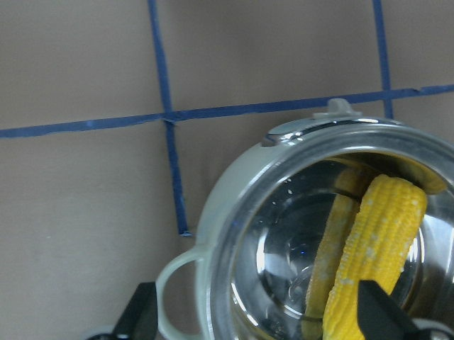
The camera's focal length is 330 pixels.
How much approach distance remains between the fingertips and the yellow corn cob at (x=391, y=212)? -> That'd be 11.7 cm.
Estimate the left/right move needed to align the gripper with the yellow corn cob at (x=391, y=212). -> 12.3 cm right.
